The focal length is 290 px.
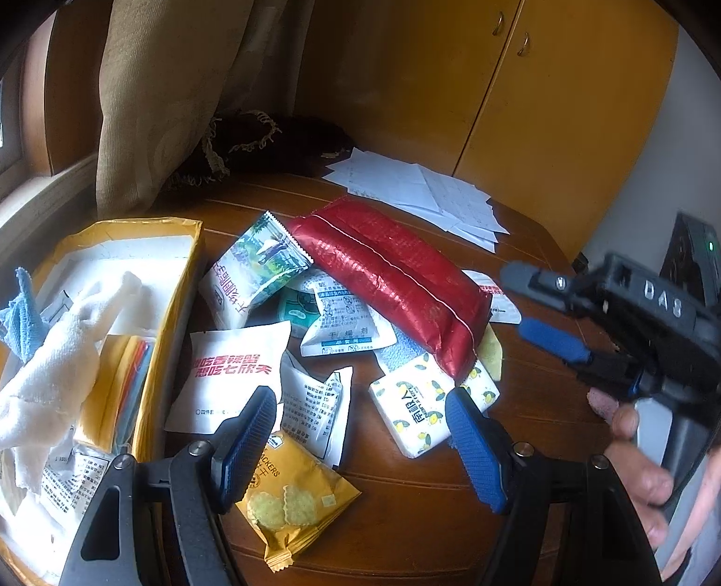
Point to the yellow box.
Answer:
[174,318]

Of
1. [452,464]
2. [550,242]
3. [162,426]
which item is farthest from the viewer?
[550,242]

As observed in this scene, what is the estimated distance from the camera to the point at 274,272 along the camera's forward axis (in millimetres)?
185

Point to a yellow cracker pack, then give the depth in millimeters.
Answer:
[295, 501], 109 millimeters

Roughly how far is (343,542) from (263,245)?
0.204 m

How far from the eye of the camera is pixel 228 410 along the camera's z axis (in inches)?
5.30

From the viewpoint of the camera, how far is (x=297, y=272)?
18.4 centimetres

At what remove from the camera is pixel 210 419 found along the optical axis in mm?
131

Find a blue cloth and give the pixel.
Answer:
[22,314]

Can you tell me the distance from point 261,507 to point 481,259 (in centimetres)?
37.9

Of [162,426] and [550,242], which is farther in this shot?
[550,242]

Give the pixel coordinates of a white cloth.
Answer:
(57,365)

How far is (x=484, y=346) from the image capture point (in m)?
0.230

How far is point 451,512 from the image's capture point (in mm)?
140

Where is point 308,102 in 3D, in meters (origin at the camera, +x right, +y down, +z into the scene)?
(-0.113, -0.425, 0.533)

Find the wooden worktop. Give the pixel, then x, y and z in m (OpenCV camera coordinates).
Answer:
[412, 529], at (0.032, 0.141, 0.129)

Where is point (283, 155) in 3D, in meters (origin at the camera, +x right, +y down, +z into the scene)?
(-0.122, -0.221, 0.414)

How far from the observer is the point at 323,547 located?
0.111 m

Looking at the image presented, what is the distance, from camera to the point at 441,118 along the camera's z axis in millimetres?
518

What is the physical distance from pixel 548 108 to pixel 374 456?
0.702 metres

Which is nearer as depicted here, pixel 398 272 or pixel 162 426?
pixel 162 426

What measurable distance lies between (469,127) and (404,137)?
0.480 ft

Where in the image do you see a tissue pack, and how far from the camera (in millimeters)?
(431, 412), 159 millimeters
